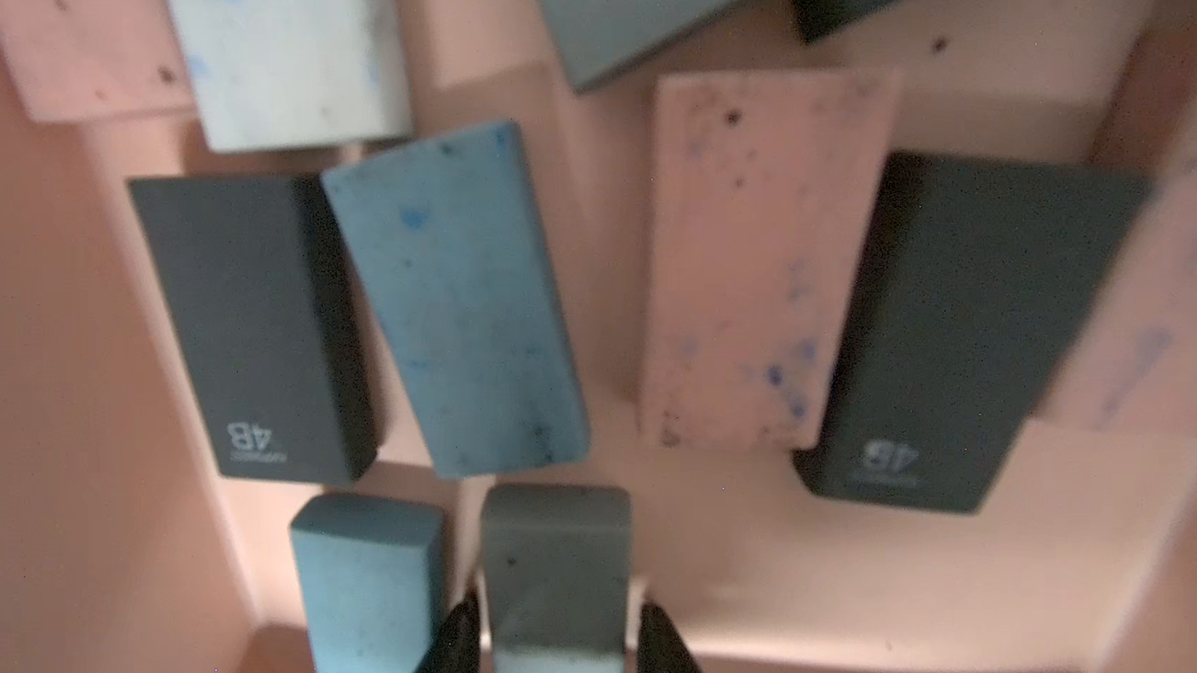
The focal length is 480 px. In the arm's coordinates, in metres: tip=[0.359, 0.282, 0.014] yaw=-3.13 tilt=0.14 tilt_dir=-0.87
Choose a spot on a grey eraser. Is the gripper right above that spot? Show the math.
Grey eraser: at (556, 592)
Spot straight below the gripper: (568, 627)
Offset right in the image ≈ -0.002 m
Offset up in the image ≈ 0.017 m
Image right, in the arm's axes = (cos(yaw), sin(yaw)) = (cos(-3.13), sin(-3.13)) = (-1.000, -0.012)
Image up, in the arm's axes = (-sin(yaw), cos(yaw)) = (0.012, -1.000)
Move = offset right · image right + offset up · image up = -0.002 · (-1.000, -0.012) + 0.017 · (0.012, -1.000) = (0.002, -0.017) m
Goal = tip + move = (0.359, 0.282) + (0.002, -0.017) = (0.361, 0.265) m
Distance to move = √(0.002² + (-0.017)²) = 0.017 m
Lined up (within 0.02 m)? 0.017 < 0.02, so yes
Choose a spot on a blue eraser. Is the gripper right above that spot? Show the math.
Blue eraser: at (367, 607)
Spot straight below the gripper: (568, 627)
Offset right in the image ≈ -0.036 m
Offset up in the image ≈ 0.010 m
Image right, in the arm's axes = (cos(yaw), sin(yaw)) = (cos(-3.13), sin(-3.13)) = (-1.000, -0.012)
Image up, in the arm's axes = (-sin(yaw), cos(yaw)) = (0.012, -1.000)
Move = offset right · image right + offset up · image up = -0.036 · (-1.000, -0.012) + 0.010 · (0.012, -1.000) = (0.036, -0.010) m
Goal = tip + move = (0.359, 0.282) + (0.036, -0.010) = (0.395, 0.272) m
Distance to move = √(0.036² + (-0.010)²) = 0.037 m
Lined up (within 0.02 m)? 0.037 ≥ 0.02, so no
